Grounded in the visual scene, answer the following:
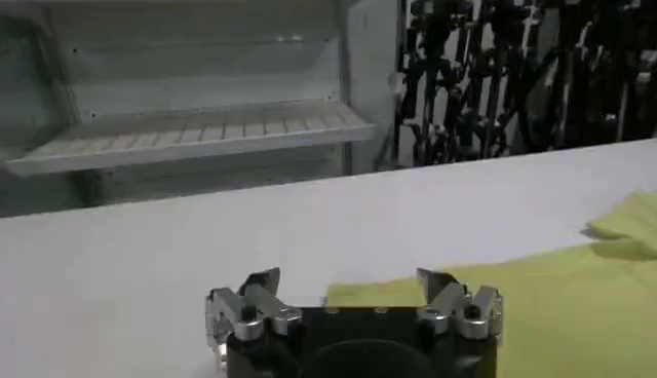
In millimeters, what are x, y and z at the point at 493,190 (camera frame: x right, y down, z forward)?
(217, -4, 447)

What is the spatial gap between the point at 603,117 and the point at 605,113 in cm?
1.5

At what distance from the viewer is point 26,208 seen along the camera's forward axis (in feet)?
3.29

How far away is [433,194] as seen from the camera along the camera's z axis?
0.44 meters

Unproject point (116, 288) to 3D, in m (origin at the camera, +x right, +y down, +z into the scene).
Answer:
(-0.191, 0.085, 0.302)

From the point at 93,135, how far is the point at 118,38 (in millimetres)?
321

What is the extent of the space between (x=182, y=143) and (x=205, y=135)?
0.240 feet

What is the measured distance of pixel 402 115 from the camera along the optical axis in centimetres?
119.1

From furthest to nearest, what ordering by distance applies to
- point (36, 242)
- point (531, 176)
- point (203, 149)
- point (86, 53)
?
point (86, 53) > point (203, 149) > point (531, 176) > point (36, 242)

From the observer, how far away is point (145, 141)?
88.4cm

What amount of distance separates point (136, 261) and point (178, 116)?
0.86 m

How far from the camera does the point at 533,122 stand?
1.33 metres

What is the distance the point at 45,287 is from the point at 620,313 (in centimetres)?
48.2

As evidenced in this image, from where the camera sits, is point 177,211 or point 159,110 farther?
point 159,110

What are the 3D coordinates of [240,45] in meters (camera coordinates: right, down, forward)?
(-0.295, -0.490, 1.121)

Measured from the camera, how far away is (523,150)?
1357mm

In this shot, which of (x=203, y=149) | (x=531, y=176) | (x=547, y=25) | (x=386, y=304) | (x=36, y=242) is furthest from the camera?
(x=547, y=25)

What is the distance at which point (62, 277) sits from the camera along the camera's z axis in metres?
0.32

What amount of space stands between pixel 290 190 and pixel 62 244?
26.4 centimetres

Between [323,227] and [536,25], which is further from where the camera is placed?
[536,25]

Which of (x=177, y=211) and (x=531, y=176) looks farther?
(x=531, y=176)

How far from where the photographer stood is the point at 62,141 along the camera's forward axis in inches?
36.04

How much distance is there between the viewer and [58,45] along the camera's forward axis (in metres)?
1.00
